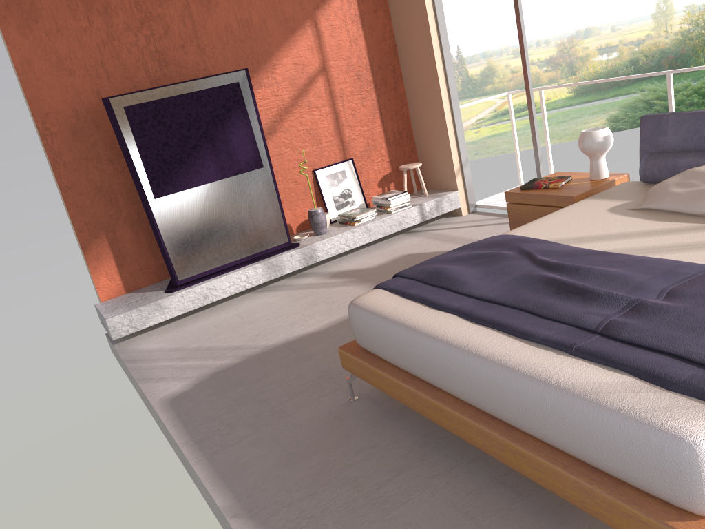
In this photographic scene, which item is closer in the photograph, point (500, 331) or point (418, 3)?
point (500, 331)

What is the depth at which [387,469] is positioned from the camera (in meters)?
2.61

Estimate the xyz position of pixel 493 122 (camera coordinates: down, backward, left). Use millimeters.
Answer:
(-5166, -22183, -5115)

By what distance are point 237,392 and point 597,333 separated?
7.24 ft

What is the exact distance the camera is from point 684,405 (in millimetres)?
1668

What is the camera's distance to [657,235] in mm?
2924

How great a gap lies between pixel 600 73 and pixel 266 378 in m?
21.0

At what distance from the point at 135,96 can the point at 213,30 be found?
1064 mm

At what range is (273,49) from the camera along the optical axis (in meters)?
5.62

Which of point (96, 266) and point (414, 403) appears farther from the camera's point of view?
point (96, 266)

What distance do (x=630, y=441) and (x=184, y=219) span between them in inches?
158

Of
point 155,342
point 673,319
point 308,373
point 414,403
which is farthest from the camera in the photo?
point 155,342

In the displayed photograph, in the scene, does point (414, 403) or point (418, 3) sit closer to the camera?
point (414, 403)

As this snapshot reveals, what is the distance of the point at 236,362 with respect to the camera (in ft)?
13.2

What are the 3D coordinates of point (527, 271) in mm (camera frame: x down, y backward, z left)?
(33, -2747, -785)

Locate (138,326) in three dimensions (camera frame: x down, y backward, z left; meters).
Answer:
(0.48, -4.80, 1.68)

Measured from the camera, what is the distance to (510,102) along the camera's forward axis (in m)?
6.39

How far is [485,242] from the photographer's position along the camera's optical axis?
10.9ft

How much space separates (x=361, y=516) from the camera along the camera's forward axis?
93.2 inches

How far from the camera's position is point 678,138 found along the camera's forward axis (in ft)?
12.2

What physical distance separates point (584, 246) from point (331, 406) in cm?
152

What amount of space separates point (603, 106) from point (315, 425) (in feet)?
70.4

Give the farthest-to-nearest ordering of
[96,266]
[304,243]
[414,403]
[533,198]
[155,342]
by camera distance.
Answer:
[304,243] > [96,266] > [155,342] > [533,198] > [414,403]
